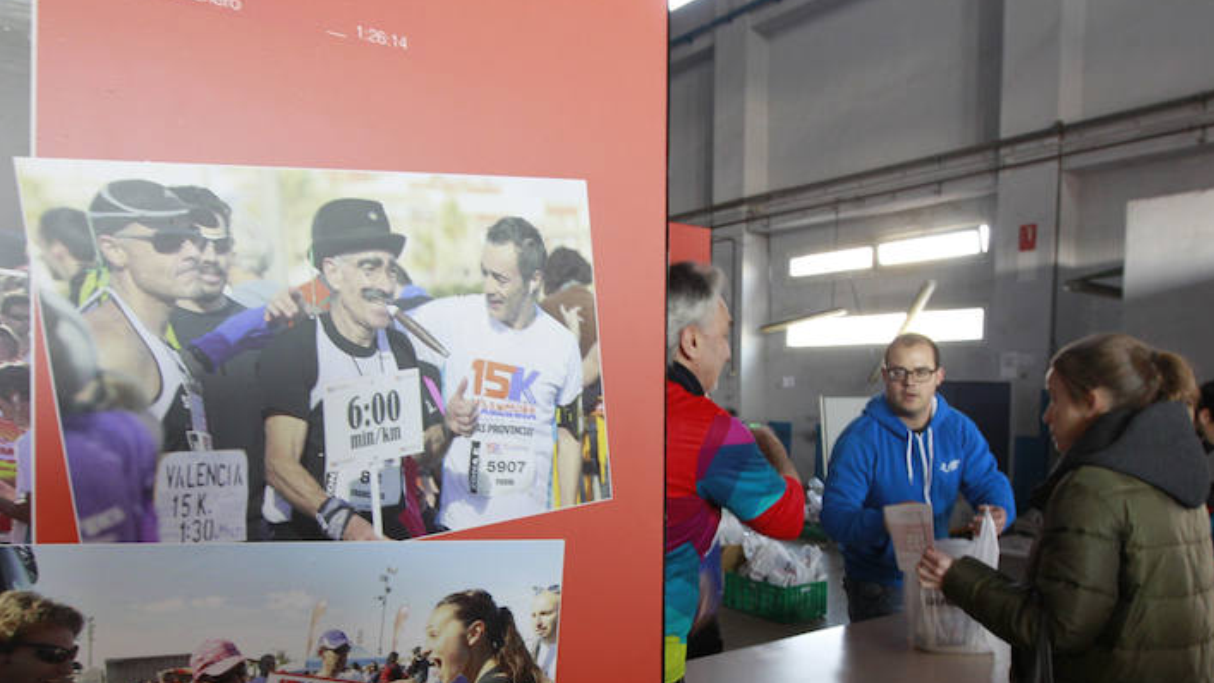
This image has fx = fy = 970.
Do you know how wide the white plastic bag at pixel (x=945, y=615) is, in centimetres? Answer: 22.6 cm
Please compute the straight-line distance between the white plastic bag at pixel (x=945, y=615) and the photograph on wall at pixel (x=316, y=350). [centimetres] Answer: 143.1 cm
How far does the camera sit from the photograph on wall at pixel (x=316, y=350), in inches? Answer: 30.9 in
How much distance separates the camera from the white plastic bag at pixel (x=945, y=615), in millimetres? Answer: 1870 mm
